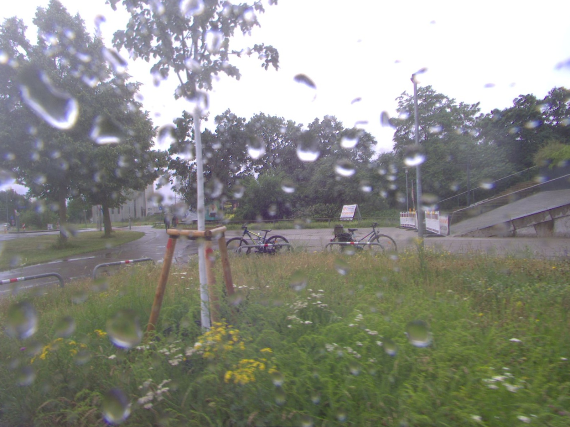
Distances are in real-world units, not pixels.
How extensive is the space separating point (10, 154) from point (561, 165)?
2439 cm

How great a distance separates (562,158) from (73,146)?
2222cm

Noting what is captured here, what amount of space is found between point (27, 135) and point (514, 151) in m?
41.3

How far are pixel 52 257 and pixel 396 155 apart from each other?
42.9 metres

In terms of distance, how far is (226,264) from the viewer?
3.44 m

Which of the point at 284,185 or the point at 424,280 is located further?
the point at 284,185

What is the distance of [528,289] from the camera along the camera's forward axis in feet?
14.7

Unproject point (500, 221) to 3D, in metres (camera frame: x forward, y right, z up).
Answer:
(14.75, 8.86, -0.34)

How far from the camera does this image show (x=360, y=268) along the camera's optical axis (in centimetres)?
657

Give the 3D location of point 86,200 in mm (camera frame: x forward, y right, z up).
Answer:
(27826, -16155, 983)

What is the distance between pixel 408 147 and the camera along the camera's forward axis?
43020 millimetres

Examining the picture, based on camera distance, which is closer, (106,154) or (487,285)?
(487,285)

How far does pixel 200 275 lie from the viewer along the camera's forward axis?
21.4 feet

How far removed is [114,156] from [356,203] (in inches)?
1204

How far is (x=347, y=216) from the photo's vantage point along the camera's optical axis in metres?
35.8

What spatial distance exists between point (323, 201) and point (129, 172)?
23213 millimetres

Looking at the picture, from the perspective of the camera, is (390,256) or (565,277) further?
(390,256)

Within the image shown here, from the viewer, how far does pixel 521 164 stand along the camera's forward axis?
36.0 meters

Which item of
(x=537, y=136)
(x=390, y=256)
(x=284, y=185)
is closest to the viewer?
(x=390, y=256)

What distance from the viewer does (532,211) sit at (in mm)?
14193

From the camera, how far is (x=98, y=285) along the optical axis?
20.1 feet

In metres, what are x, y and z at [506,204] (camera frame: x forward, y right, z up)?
(14.58, 9.01, 0.35)

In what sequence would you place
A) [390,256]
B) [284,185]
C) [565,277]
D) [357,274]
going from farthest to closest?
[284,185] > [390,256] > [357,274] > [565,277]
